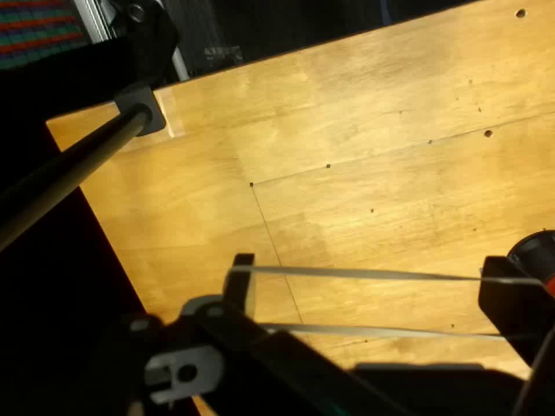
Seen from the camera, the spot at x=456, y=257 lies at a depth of 60 cm.
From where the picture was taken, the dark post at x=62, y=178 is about 34 cm away.
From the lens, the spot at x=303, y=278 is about 63 cm away.
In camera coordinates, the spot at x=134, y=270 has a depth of 64 cm.
